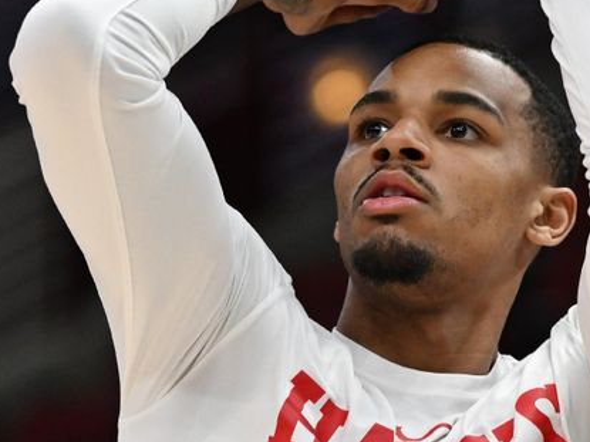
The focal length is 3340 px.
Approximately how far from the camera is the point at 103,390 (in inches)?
644

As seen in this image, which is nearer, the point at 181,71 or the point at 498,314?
the point at 498,314

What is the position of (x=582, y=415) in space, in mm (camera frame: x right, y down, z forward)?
(397, 269, 4618)

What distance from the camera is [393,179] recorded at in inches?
186

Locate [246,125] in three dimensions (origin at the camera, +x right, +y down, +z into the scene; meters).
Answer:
(-0.25, -0.50, 17.60)

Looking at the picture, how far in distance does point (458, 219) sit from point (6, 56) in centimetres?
1378

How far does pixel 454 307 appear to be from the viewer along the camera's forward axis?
194 inches

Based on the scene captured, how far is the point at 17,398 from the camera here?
55.3 ft

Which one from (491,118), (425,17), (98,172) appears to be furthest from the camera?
(425,17)

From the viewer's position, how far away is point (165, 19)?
4263mm

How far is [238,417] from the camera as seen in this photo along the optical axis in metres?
4.43

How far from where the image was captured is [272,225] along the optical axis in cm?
1719

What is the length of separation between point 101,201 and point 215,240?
0.23 metres

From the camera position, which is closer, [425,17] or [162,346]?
[162,346]

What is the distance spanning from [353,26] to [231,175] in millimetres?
1052

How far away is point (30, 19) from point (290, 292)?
2.76 feet

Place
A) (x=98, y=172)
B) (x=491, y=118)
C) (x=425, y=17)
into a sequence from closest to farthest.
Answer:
(x=98, y=172) < (x=491, y=118) < (x=425, y=17)

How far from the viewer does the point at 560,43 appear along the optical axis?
4.47m

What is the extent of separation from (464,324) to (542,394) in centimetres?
34

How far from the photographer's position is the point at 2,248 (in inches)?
707

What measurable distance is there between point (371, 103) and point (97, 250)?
837 mm

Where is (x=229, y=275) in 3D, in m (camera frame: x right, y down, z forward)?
(-0.09, 0.07, 4.43)
